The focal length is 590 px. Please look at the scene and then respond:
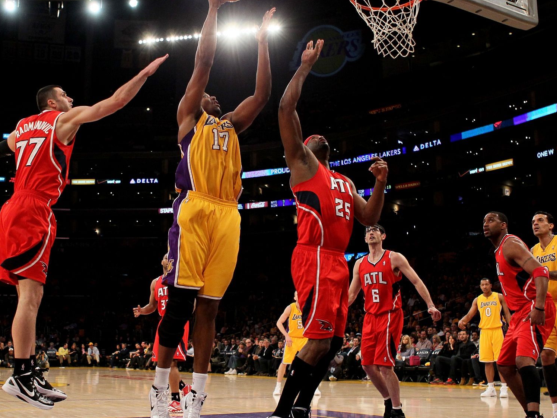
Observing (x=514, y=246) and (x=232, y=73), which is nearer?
(x=514, y=246)

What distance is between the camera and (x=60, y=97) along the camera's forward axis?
16.4ft

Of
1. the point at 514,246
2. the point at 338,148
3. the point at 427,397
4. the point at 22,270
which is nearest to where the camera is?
the point at 22,270

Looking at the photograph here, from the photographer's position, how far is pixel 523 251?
6.20 metres

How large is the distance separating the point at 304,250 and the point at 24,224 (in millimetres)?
2161

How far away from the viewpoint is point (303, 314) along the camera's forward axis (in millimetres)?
4733

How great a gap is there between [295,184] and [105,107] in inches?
66.2

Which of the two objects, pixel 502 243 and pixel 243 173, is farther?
pixel 243 173

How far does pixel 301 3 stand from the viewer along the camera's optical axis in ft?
110

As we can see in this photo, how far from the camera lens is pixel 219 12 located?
30.6 meters

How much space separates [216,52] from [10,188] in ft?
50.2

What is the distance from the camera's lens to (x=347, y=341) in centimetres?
1864

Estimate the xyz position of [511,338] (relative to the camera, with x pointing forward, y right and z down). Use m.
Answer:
(6.23, 2.43, 1.35)

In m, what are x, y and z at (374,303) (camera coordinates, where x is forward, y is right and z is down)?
(7.36, 1.19, 1.16)

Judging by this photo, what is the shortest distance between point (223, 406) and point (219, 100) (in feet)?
97.5

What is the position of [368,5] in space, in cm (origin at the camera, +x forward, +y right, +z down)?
(998, 151, -340)

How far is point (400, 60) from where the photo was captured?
1357 inches

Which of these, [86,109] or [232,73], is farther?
[232,73]

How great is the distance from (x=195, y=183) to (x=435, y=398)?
26.8 feet

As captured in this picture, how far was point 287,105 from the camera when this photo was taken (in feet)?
15.8

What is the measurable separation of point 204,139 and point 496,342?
9.75 metres

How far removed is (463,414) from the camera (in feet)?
26.3

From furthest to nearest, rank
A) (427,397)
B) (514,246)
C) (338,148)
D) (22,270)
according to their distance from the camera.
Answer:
(338,148) → (427,397) → (514,246) → (22,270)
